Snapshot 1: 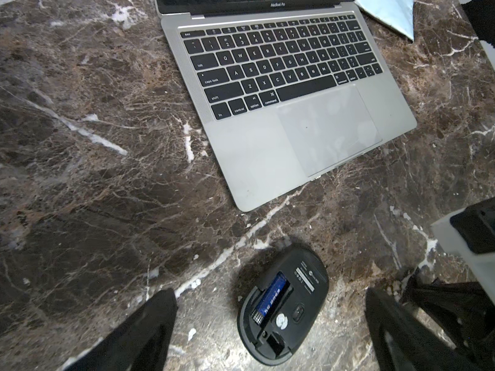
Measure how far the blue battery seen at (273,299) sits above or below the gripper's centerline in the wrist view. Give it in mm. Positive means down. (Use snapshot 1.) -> +76
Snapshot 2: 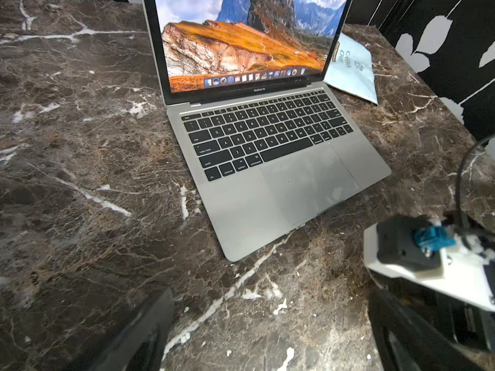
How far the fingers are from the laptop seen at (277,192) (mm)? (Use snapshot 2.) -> 188
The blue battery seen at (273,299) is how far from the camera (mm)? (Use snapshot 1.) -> 176
